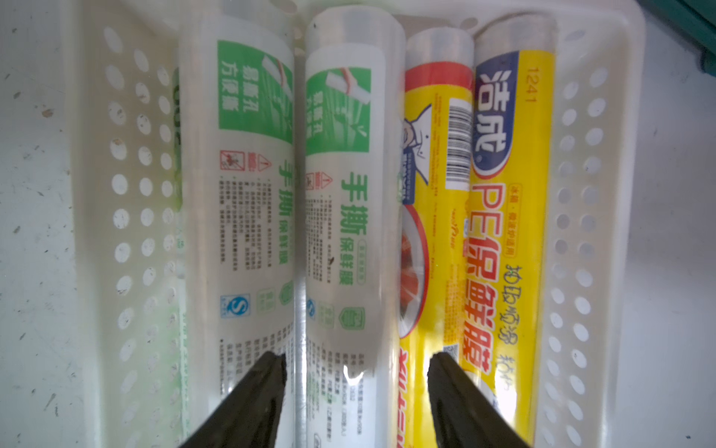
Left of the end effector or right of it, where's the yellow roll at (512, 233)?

Right.

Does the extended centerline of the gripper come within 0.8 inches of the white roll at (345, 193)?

No.

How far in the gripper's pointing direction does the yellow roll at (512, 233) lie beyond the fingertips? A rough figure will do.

About 5 centimetres.

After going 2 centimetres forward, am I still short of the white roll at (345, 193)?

Yes.

